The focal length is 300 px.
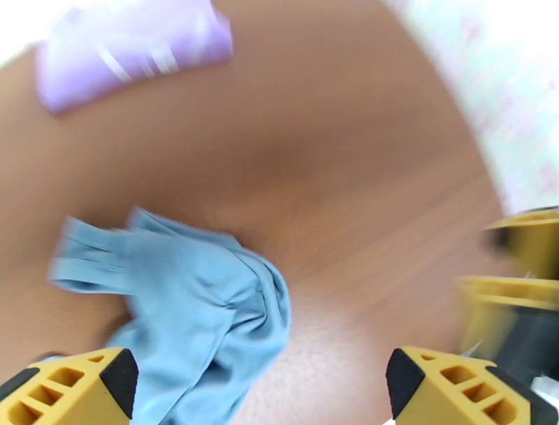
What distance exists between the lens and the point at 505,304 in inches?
3.73

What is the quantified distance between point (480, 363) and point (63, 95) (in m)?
0.397

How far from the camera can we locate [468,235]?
0.354 metres

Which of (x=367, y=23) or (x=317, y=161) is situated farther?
(x=367, y=23)

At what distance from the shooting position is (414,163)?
1.144 feet

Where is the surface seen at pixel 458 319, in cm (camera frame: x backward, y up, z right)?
(-32.8, -13.9, 27.1)

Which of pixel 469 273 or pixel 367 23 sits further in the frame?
pixel 367 23

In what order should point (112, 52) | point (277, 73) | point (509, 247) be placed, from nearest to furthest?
1. point (509, 247)
2. point (112, 52)
3. point (277, 73)

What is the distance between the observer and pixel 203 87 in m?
0.308

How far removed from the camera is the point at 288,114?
321 millimetres

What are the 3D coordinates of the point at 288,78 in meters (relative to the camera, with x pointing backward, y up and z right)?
(-0.331, 0.174, 0.026)

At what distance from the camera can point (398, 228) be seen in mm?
326

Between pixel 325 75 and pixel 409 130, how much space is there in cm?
13.9

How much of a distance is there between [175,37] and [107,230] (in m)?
0.225

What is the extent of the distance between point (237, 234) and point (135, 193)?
112 millimetres

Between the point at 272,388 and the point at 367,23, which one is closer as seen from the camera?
the point at 272,388

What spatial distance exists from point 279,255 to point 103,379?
0.233 metres

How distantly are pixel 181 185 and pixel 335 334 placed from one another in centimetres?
22.1

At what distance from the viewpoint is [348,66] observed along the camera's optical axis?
357 millimetres

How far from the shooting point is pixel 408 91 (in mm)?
374

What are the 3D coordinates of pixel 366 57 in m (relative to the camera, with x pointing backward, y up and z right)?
(-0.369, 0.243, 0.148)

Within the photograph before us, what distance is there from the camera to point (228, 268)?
239mm

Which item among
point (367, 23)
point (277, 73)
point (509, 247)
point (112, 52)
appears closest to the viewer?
point (509, 247)
